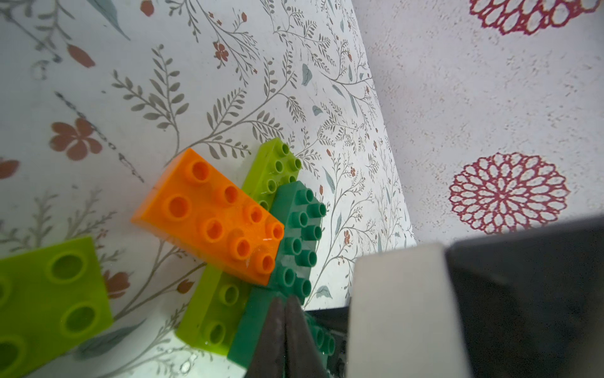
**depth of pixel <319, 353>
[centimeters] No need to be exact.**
About 12 centimeters from the camera.

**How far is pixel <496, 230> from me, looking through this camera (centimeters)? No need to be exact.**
Around 46 centimeters.

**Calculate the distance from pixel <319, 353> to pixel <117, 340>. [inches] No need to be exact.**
approx 4 inches

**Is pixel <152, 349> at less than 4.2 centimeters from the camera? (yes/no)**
no

